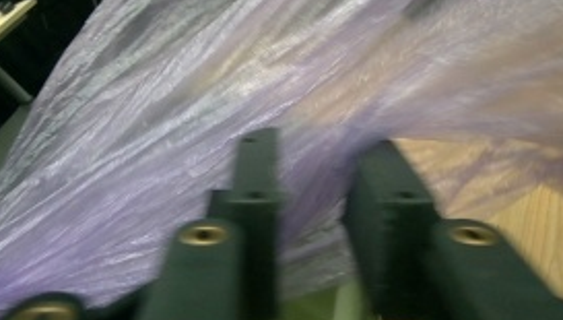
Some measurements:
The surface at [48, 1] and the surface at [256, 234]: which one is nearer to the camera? surface at [256, 234]
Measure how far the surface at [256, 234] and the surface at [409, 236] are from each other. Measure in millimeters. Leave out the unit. 26
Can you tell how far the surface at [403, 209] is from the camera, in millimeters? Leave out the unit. 78
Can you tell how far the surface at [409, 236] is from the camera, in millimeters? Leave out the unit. 77
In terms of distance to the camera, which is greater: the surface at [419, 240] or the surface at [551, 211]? surface at [551, 211]
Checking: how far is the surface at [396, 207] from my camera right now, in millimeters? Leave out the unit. 78
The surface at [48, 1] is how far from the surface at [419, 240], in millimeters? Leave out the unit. 2384
